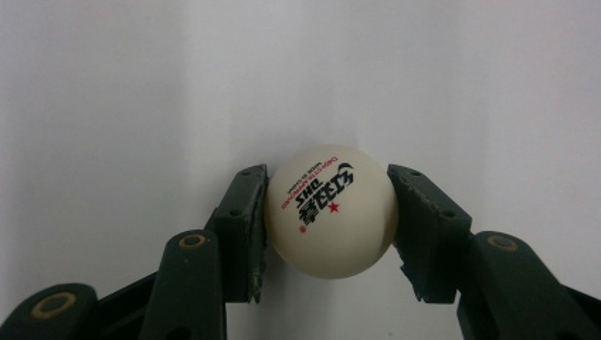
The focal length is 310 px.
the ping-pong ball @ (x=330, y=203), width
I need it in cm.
~3.3 centimetres
